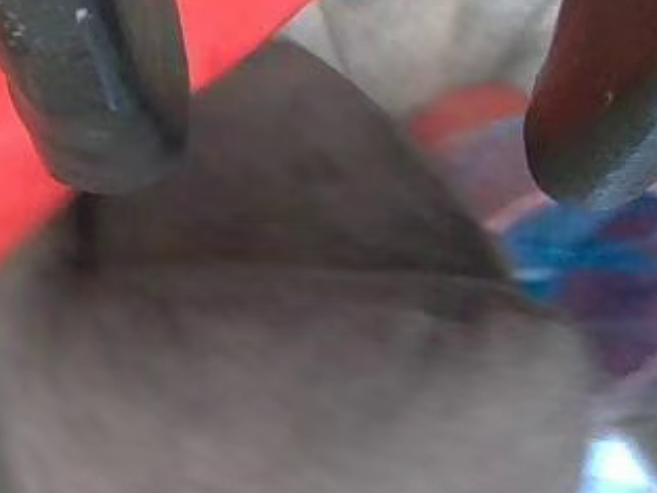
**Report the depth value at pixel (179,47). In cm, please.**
9.6 cm

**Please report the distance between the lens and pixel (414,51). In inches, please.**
32.7 in

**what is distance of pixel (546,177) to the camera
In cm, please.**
10.0 cm

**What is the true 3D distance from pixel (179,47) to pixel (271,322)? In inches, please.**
9.8 in

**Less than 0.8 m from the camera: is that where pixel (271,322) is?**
Yes

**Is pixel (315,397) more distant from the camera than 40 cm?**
No

